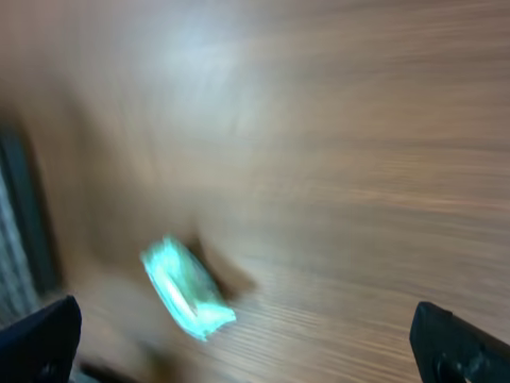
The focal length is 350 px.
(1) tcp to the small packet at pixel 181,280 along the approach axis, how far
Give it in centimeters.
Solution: 24.1 centimeters
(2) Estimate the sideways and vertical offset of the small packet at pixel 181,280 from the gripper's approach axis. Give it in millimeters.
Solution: left by 75 millimeters, then down by 184 millimeters
